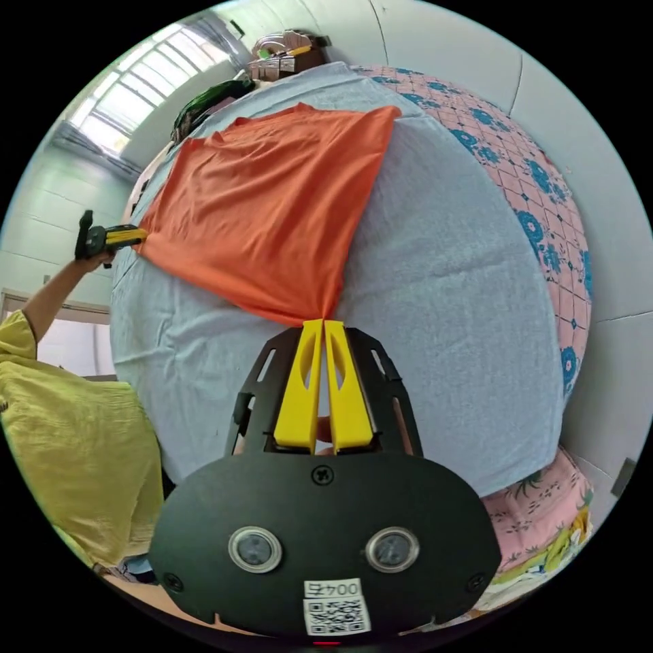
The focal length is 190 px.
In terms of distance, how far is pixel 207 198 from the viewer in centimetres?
22.9

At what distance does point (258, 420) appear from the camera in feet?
0.209

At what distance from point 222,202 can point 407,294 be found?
27.9 cm

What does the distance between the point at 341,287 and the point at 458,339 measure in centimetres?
11.5

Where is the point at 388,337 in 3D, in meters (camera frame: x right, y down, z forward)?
(0.054, 0.005, 0.159)

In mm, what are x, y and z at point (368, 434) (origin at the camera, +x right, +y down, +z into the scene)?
(15, 36, 60)

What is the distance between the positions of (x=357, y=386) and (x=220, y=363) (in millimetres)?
188

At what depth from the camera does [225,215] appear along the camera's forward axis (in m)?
0.214

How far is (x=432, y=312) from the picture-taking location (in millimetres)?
149

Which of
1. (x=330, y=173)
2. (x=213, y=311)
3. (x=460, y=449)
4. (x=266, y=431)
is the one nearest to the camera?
(x=266, y=431)

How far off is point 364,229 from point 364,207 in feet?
0.093

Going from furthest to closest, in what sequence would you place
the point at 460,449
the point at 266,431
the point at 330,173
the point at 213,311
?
the point at 213,311
the point at 330,173
the point at 460,449
the point at 266,431

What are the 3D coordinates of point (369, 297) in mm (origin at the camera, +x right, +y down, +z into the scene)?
(39, -30, 165)

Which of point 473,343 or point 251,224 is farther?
point 251,224

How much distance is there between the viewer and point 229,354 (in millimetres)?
201

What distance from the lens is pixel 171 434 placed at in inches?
9.21

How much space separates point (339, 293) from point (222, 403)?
0.607 feet

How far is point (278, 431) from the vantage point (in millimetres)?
61

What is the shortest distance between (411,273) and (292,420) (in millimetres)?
153

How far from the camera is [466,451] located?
5.14 inches

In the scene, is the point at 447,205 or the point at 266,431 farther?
the point at 447,205

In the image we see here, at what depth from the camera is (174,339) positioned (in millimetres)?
232

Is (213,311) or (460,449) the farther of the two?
(213,311)
